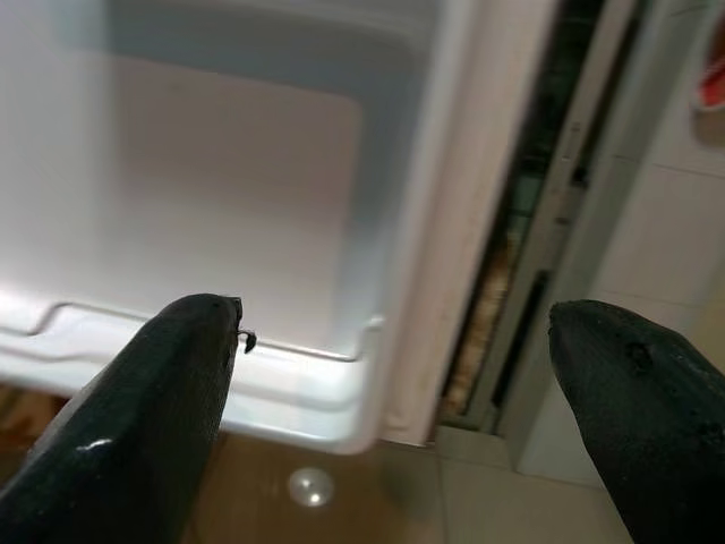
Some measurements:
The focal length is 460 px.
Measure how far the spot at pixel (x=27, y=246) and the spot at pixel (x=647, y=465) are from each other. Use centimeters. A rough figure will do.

I get 33 cm.

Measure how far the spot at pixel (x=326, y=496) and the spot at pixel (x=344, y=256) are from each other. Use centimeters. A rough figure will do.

I get 83 cm.

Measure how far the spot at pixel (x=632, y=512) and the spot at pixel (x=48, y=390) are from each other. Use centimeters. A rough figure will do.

I get 28 cm.

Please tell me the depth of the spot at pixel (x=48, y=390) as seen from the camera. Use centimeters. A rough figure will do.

Roughly 25 cm.

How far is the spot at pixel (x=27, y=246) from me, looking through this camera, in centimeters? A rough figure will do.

Approximately 28 cm.

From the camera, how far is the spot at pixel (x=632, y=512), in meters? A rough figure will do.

The depth is 0.07 m.

